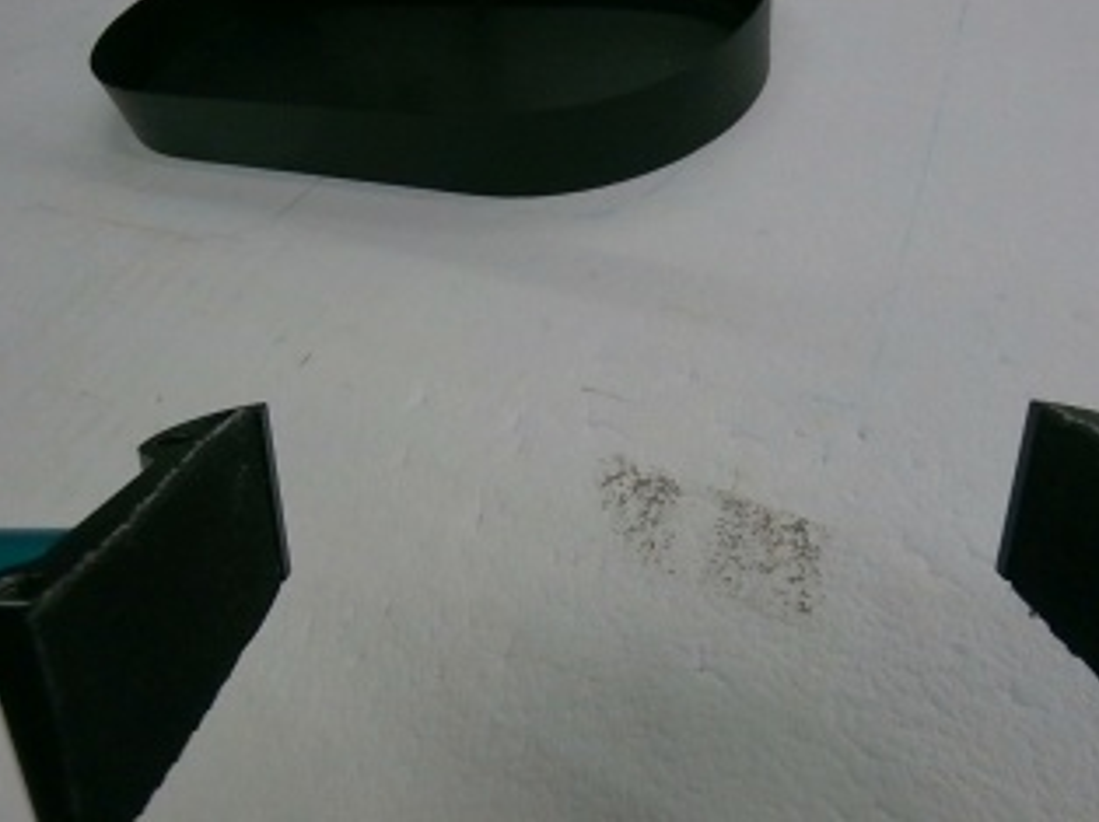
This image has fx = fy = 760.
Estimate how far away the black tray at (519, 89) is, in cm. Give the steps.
Actual size ≈ 25.0 cm
Edge pixels: (106, 89), (761, 89)
Size in the image = 761 - 106 = 655 px
Depth = focal length × actual size / size in the image = 760 × 25.0 / 655 = 29.0 cm
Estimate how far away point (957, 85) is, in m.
0.24
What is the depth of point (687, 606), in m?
0.15
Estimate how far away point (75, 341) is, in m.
0.24
